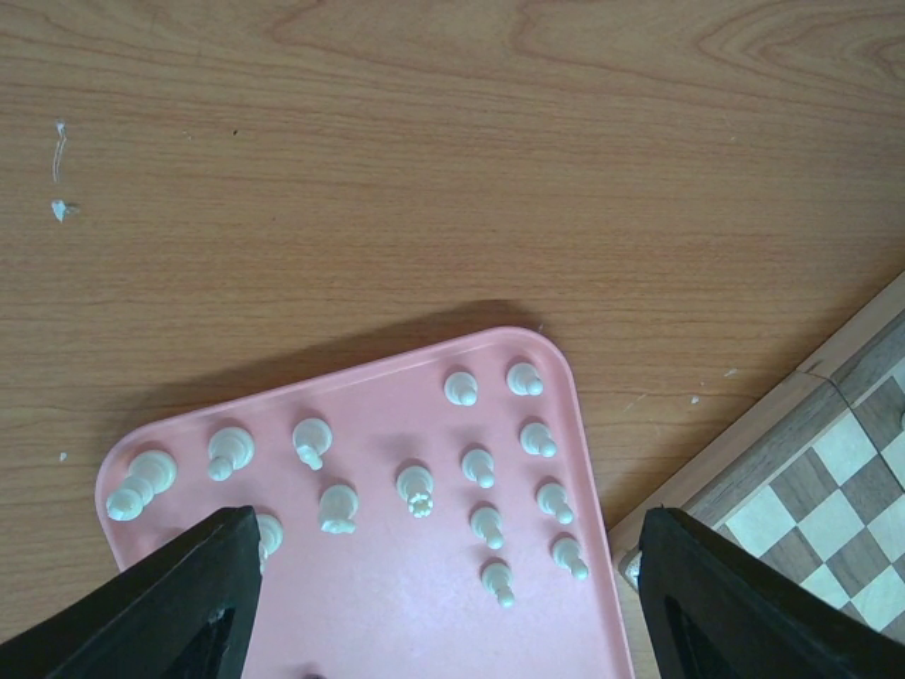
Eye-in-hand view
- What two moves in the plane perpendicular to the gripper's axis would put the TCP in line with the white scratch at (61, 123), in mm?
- left 160 mm, then up 58 mm
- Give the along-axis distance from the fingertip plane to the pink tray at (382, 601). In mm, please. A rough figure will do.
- 124 mm
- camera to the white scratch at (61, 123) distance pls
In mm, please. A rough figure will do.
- 225 mm
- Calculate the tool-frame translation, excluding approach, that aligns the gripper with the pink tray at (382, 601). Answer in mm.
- left 34 mm, then down 164 mm
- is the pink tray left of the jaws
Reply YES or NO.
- YES
